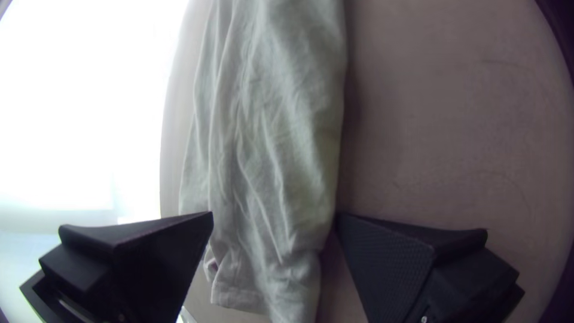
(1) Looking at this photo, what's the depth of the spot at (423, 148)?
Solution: Roughly 7.6 cm
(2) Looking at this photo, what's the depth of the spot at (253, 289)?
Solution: Roughly 14.1 cm
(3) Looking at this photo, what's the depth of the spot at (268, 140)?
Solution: Roughly 12.2 cm
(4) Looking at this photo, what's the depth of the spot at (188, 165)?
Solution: Roughly 22.0 cm
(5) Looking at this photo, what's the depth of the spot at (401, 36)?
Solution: Roughly 7.8 cm
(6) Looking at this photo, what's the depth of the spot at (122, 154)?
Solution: Roughly 46.9 cm
